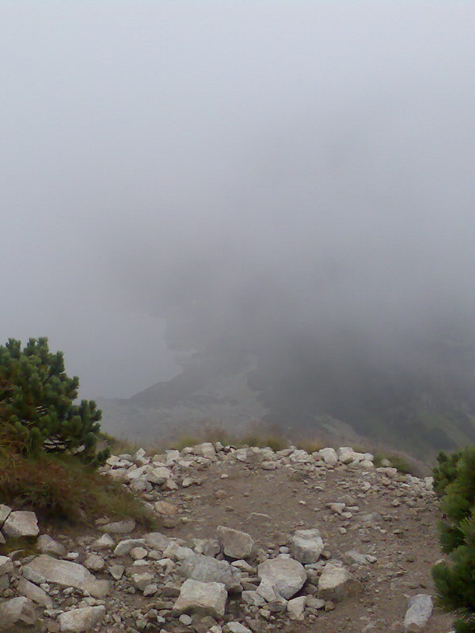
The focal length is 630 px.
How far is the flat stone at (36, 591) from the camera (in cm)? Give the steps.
Edge pixels: (16, 582), (53, 605)
Real size ≈ 36.0 cm
Size in the image = sqrt((53 - 16)^2 + (605 - 582)^2) = 44 px
Distance from the camera = focal length * real size / size in the image = 630 * 36.0 / 44 = 515.5 cm
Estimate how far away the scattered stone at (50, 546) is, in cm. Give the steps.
Edge pixels: (38, 537), (63, 555)
Real size ≈ 30.1 cm
Size in the image = sqrt((63 - 38)^2 + (555 - 537)^2) = 31 px
Distance from the camera = focal length * real size / size in the image = 630 * 30.1 / 31 = 611.7 cm
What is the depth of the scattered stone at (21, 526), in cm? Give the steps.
Edge pixels: (2, 527), (39, 527)
Real size ≈ 36.9 cm
Size in the image = 39 - 2 = 37 px
Distance from the camera = focal length * real size / size in the image = 630 * 36.9 / 37 = 628.3 cm
